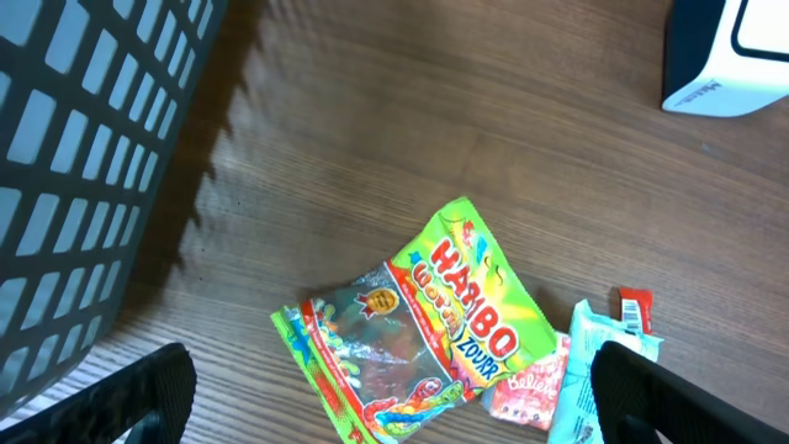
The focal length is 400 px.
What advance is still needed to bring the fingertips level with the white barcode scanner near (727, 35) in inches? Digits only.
10.3

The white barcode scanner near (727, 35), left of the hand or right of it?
right

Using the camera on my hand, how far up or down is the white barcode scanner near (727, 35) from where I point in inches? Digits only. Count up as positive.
2.7

